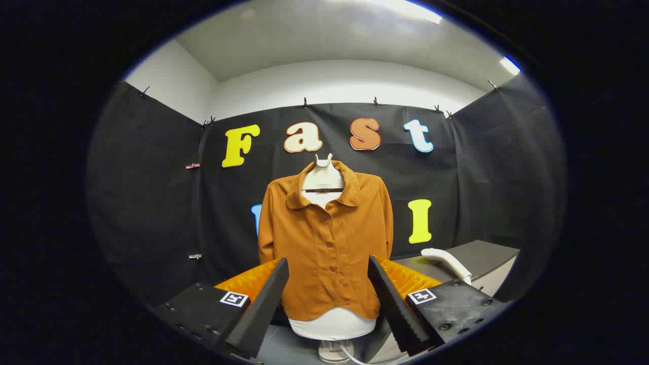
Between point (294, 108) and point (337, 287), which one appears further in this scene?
point (294, 108)

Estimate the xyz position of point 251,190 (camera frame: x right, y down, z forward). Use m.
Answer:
(-0.449, 0.005, 0.900)

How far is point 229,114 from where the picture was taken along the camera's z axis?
102.7cm

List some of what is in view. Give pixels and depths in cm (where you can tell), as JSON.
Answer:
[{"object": "thin white cord", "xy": [348, 354]}, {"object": "rust-brown button-up shirt", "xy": [327, 243], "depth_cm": 48.5}, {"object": "white mannequin torso", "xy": [332, 324]}, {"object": "dark grey table", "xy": [481, 256]}]

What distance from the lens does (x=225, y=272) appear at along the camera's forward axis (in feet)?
2.668

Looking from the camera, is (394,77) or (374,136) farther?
(394,77)

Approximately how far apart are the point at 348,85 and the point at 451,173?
1.112 metres

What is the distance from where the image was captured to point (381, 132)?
0.993 m

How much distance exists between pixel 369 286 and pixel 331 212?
12.42 inches

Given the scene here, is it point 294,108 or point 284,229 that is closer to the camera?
point 284,229

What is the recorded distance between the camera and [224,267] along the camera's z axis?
2.684 feet

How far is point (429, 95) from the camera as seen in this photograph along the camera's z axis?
1.076m

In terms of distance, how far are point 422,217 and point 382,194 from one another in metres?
0.624

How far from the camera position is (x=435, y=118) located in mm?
1019

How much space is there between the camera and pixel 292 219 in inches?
19.70

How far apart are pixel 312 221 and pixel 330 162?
0.237 m

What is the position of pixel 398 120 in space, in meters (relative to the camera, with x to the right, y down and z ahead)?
(0.498, -0.563, 1.007)

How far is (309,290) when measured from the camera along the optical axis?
0.446 m
